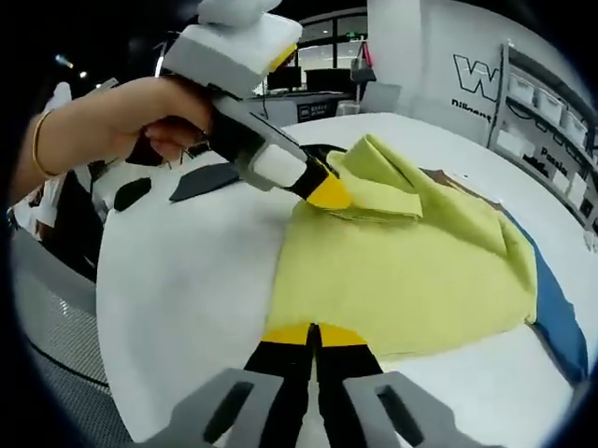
Tell me how far it is between the surface at (373, 77) and the garment seen at (411, 271). Round it. Tell me briefly.

Approximately 254 centimeters.

Give me the range from the camera to the garment seen at (411, 271). Round it. Tell me briefly.

Depth: 14 centimeters.

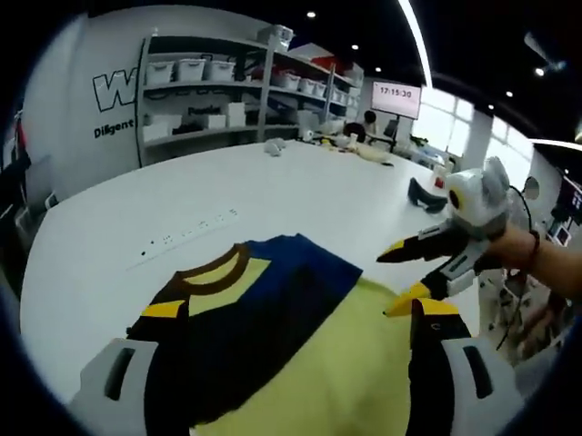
Tell me how far it is between the wall screen seen at (396, 98) and the big white table seen at (300, 194). Round it. Tell me briefly.

Approximately 187 centimeters.

Give me the range from the camera to the collar seen at (218, 269). Round it. Tell me briefly.

Depth: 29 centimeters.

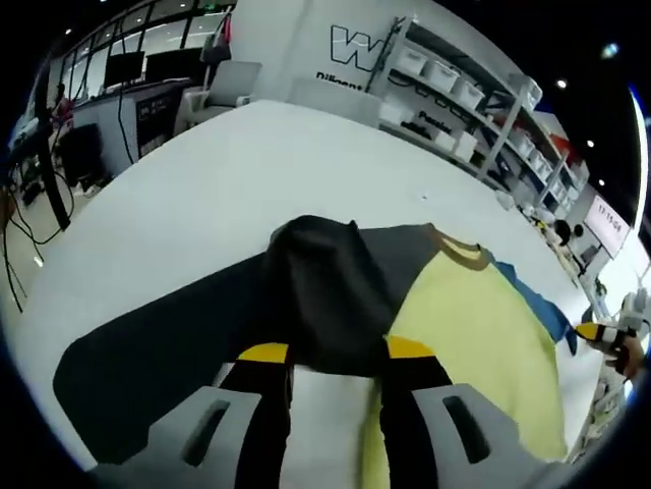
Tell me how far it is between the surface at (467, 282) and the dark grey sleeve seen at (326, 295). Round it. Tell me briefly.

Approximately 18 centimeters.

Give me the range from the camera to the surface at (196, 178). Round it. Tell me briefly.

Depth: 22 centimeters.

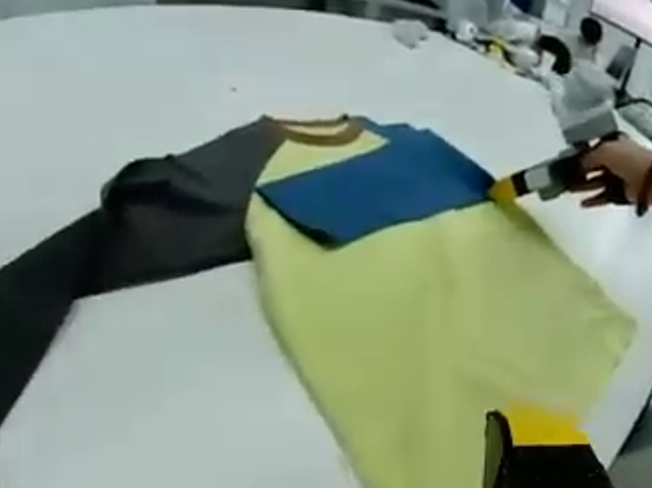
Tell me how far it is between the dark grey sleeve seen at (62, 283) and the yellow shirt seen at (441, 335). Round it. Tell me briefly.

Approximately 27 centimeters.

Give me the range from the camera to the yellow shirt seen at (441, 335). Round it. Tell me briefly.

Depth: 30 centimeters.

